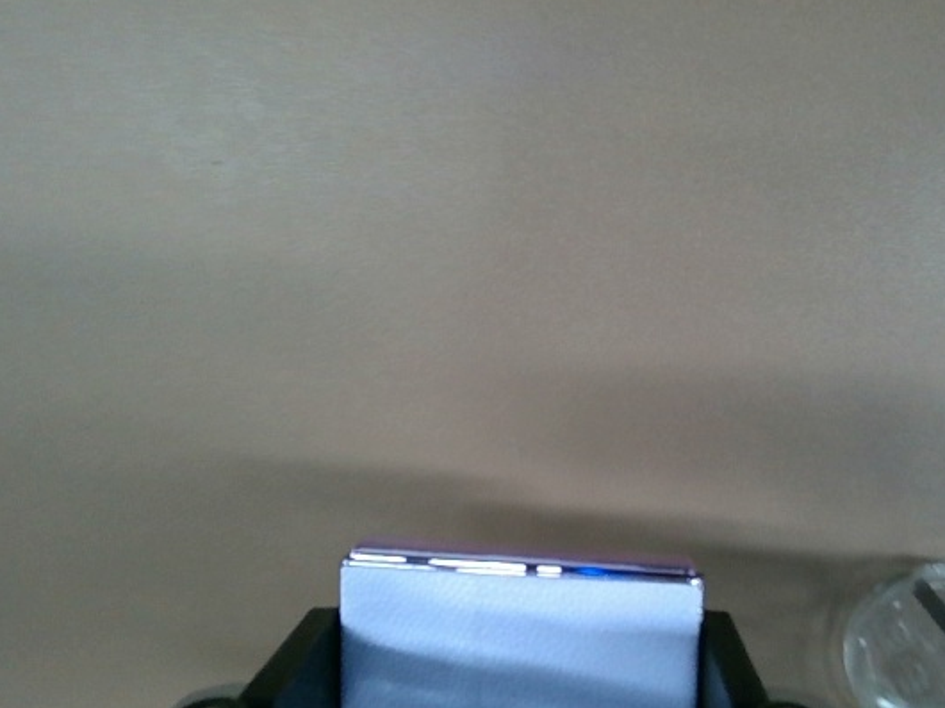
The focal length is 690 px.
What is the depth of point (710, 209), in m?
0.20
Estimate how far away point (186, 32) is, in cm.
19.4
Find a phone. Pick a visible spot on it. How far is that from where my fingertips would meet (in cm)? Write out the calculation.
Where the fingertips would meet: pixel (526, 637), depth ~ 16.4 cm
Phone: pixel (514, 682), depth ~ 14.2 cm
Forward = object depth - fingertip depth = 14.2 - 16.4 = -2.2 cm
Right of the fingertips ~ -0.1 cm
Down from the fingertips ~ 0.1 cm
Distance = sqrt(forward**2 + right**2 + down**2) = sqrt((-2.2)**2 + (-0.1)**2 + 0.1**2) = 2.2 cm
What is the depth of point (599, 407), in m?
0.21
